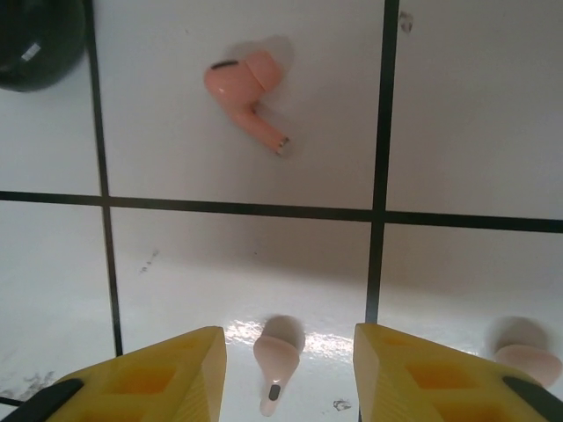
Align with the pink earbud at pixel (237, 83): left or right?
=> Confirmed: left.
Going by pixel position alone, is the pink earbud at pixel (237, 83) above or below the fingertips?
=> The pink earbud at pixel (237, 83) appears above the fingertips in the 2D image.
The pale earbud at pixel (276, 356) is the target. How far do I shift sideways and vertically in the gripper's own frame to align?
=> It's 0.4cm left and 2.8cm down in the gripper's frame.
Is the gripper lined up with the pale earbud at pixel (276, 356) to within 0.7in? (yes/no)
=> no
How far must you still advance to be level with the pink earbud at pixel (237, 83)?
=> 3.9cm along the approach axis.
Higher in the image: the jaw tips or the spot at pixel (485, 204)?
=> The spot at pixel (485, 204) is higher in the image.
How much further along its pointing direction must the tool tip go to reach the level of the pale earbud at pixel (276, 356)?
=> The pale earbud at pixel (276, 356): 2.0cm.
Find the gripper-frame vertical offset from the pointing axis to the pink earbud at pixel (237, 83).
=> Move the gripper 6.1cm up.
